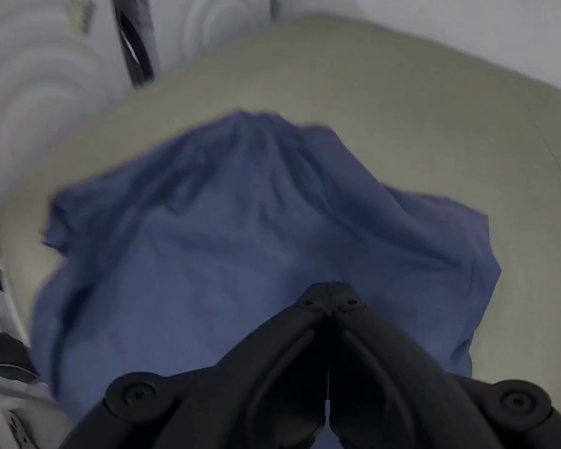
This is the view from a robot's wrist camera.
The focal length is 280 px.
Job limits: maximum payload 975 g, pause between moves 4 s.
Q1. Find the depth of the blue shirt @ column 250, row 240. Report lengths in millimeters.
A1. 268

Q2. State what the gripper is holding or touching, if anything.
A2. The gripper doesn't appear to be holding anything, and it isn't clear whether its tips are touching the cloth below.

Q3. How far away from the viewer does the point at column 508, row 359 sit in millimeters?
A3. 170

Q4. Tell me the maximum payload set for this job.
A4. The maximum payload is 975 g.

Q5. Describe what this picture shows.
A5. A black gripper is in front of a crumpled blue cloth spread on a pale greenish-beige surface, with white objects in the top left corner.

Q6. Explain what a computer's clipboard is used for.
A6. It temporarily holds copied or cut data so that it can be pasted somewhere else.

